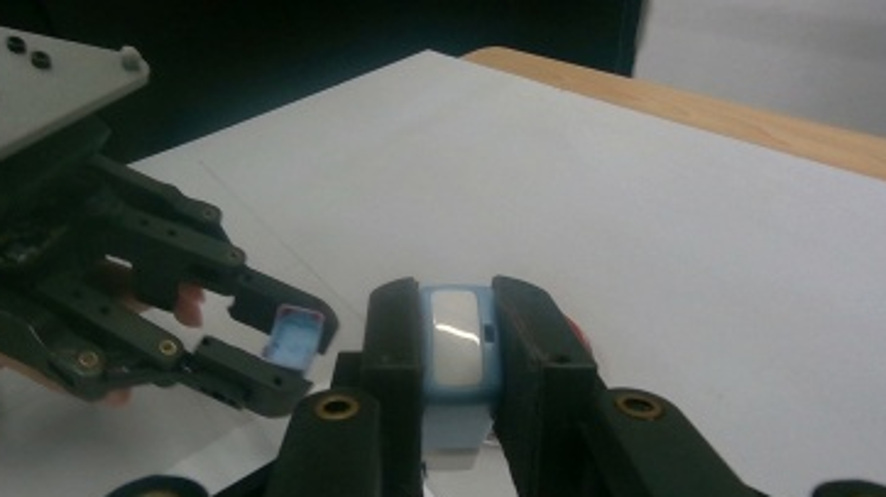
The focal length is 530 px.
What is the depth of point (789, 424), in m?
0.210
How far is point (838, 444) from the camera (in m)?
0.201
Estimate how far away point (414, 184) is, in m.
0.389
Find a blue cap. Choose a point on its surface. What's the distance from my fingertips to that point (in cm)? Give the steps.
Where the fingertips would meet: pixel (449, 324), depth ~ 11.2 cm
Blue cap: pixel (297, 334), depth ~ 19.1 cm
Forward = object depth - fingertip depth = 19.1 - 11.2 = 7.9 cm
Right of the fingertips ~ -4.8 cm
Down from the fingertips ~ 0.8 cm
Total distance = sqrt(forward**2 + right**2 + down**2) = sqrt(7.9**2 + (-4.8)**2 + 0.8**2) = 9.3 cm
